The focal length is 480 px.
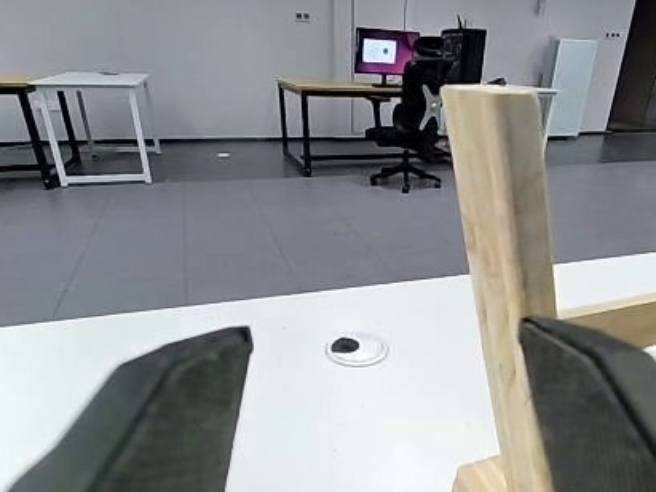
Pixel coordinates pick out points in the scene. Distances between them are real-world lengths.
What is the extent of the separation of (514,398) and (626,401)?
0.16 m

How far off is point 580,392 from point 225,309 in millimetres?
471

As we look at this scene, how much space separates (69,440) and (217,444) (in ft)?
0.09

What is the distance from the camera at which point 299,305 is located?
526 millimetres

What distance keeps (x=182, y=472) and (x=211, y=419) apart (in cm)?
1.2

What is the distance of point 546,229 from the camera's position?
0.17 metres

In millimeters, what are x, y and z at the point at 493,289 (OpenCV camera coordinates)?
(68, 18, 191)

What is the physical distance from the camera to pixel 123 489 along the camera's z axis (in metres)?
0.06

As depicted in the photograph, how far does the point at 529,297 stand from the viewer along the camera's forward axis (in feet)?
0.58

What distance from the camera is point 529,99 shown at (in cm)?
16.3

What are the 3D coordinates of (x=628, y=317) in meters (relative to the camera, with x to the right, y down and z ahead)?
(0.141, 0.033, 0.216)

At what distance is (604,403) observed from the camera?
0.206 ft

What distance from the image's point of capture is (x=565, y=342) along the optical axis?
0.08 meters

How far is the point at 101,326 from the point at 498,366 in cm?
40.2

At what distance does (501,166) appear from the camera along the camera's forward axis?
0.17 meters

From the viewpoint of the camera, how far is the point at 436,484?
0.960ft

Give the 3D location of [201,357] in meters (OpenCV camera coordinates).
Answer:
(-0.021, 0.018, 0.079)
